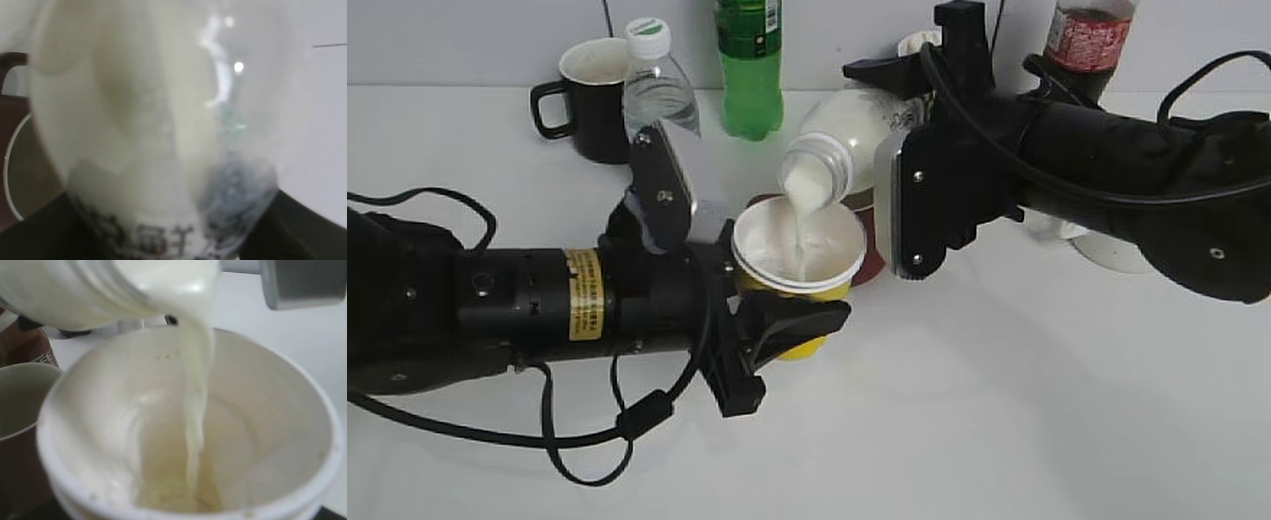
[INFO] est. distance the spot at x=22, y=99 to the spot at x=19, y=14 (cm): 12.4
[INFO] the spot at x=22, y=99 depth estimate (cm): 14.6
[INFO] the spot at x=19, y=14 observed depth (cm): 22.7
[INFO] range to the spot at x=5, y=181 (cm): 12.6
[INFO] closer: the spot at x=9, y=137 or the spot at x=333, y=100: spot at x=9, y=137
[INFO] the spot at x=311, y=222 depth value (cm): 7.2
